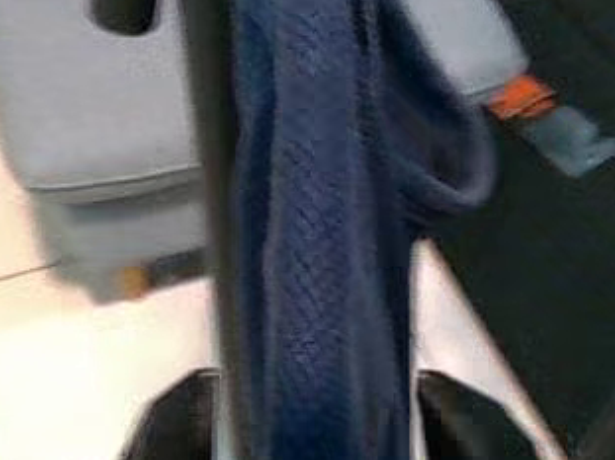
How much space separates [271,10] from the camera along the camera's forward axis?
0.267 ft

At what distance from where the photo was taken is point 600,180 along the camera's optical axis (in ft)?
3.818

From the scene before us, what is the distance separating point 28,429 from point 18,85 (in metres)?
0.403

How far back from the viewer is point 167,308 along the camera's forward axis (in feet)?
3.365

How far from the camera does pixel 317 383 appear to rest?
0.235 ft

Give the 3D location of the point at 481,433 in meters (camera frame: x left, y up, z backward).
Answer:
(-0.020, -0.023, -0.090)

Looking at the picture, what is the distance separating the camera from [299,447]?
7.1cm

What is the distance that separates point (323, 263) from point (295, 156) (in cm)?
1.1

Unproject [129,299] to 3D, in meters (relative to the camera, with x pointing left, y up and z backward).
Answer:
(0.234, -0.091, -1.034)

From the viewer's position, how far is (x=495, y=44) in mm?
855

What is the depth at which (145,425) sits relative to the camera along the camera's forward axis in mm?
91

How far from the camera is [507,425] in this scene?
93 millimetres

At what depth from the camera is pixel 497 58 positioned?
0.851m

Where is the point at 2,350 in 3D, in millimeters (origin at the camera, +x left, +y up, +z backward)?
(385, -152, -979)

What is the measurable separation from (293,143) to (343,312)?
17 mm
